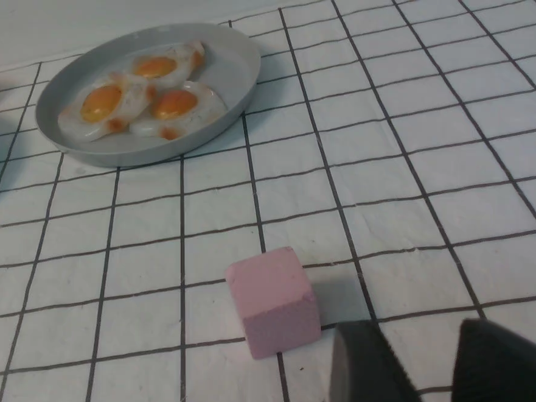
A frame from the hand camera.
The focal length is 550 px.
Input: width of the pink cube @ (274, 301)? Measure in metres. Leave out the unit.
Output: 0.03
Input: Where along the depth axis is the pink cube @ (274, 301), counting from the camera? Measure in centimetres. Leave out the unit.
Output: 24
